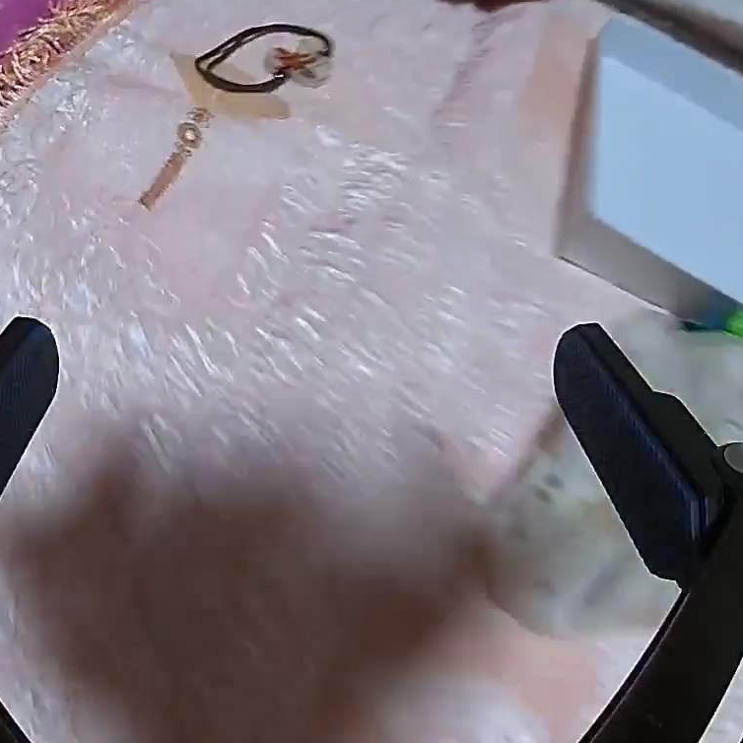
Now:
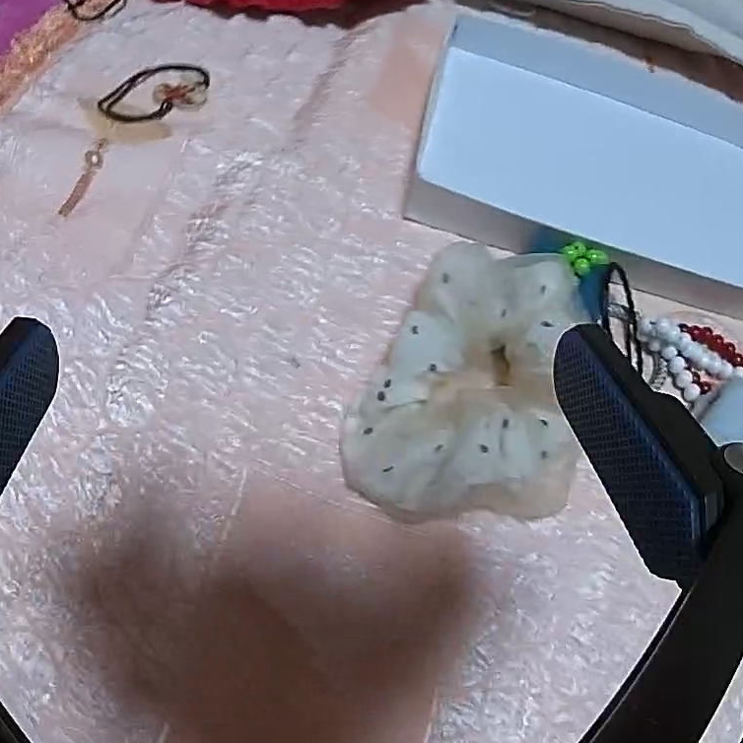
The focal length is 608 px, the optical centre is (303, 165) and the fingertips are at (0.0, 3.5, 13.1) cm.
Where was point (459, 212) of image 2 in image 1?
[621, 258]
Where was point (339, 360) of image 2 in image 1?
[489, 439]
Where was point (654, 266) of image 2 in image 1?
out of view
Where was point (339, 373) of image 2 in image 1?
[488, 457]
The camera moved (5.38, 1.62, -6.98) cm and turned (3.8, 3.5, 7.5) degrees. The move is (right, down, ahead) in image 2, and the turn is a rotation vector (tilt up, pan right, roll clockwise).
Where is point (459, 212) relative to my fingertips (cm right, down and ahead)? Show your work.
Match in image 1: (621, 258)
Lens distortion: too large to triangulate
Depth ≈ 32.5 cm
Right of the camera ≈ 8.6 cm
Down from the camera ≈ 2.5 cm
Offset = (right, down, depth) − fingertips = (8.6, 2.5, 32.5) − (0.0, 3.5, 13.1) = (8.6, -1.0, 19.4) cm
Between the fingers? no
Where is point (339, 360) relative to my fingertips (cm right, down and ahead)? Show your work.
Match in image 1: (489, 439)
Lens distortion: too large to triangulate
Depth ≈ 27.1 cm
Right of the camera ≈ 1.7 cm
Down from the camera ≈ 9.0 cm
Offset = (right, down, depth) − fingertips = (1.7, 9.0, 27.1) − (0.0, 3.5, 13.1) = (1.7, 5.5, 14.0) cm
Between the fingers? no
